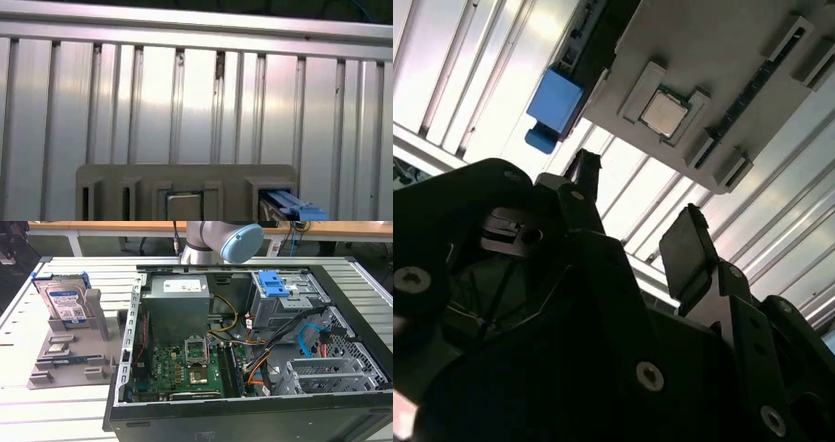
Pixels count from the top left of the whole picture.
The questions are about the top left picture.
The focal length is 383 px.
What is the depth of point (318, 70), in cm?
37.8
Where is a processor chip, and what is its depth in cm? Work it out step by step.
Location: (183, 210)
Edge pixels: (166, 211), (201, 211)
Apparent size = 201 - 166 = 35 px
Physical size ≈ 3.2 cm
Depth = focal length × physical size / apparent size = 383 × 3.2 / 35 = 35.0 cm
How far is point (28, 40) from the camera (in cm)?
36.6
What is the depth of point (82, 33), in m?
0.368
